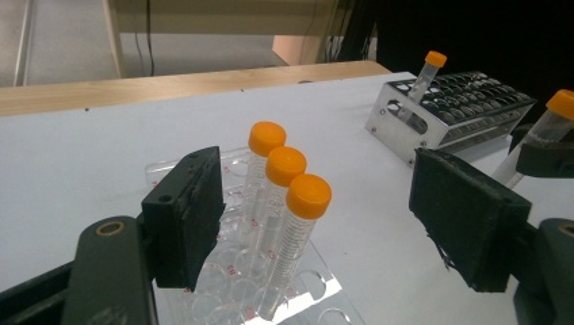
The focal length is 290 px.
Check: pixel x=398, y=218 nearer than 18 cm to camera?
no
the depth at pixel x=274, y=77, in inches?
21.1 in
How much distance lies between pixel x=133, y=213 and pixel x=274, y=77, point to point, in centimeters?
36.5 cm
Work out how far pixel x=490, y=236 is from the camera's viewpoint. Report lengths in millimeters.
70 mm
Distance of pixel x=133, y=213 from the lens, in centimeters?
24.9 cm
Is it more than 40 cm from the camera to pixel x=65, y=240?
no
